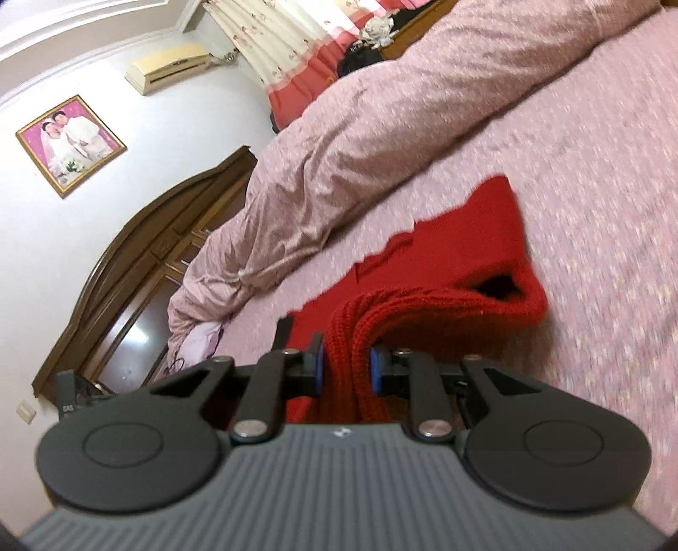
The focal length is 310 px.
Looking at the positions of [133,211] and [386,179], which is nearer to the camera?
[386,179]

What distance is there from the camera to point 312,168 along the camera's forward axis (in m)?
0.709

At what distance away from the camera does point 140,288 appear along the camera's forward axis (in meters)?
1.347

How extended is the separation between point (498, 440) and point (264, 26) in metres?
3.100

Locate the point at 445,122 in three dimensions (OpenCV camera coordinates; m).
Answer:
(0.191, -0.257, 0.527)

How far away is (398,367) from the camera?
97mm

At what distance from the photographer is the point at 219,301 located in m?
1.008

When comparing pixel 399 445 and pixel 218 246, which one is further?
pixel 218 246

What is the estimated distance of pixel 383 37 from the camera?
1.921m

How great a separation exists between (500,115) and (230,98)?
2.579 metres

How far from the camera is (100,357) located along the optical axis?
41.49 inches

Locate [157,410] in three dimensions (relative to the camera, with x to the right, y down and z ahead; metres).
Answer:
(-0.041, 0.033, 0.055)

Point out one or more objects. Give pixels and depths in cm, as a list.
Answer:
- dark wooden headboard [140,271]: 139.2 cm
- air conditioner [170,68]: 186.2 cm

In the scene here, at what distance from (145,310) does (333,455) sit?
1.573m

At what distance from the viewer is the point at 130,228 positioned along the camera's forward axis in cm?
140.2

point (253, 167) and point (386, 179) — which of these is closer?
point (386, 179)

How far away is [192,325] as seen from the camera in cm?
110.6

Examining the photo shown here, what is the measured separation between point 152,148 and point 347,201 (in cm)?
176.2
